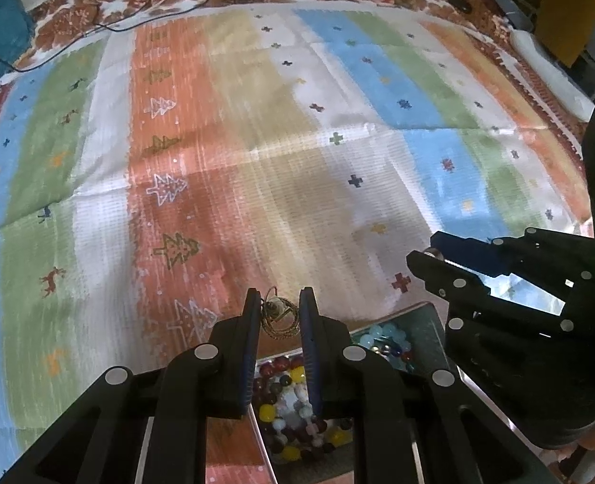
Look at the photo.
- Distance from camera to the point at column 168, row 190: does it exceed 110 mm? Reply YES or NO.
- YES
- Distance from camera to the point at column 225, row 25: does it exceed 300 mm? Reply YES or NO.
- YES
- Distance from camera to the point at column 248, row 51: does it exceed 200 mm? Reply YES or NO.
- YES
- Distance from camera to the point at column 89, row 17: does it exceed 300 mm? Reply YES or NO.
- YES
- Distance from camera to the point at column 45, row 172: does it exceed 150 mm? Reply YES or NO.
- YES
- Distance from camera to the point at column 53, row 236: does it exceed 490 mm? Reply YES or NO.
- NO
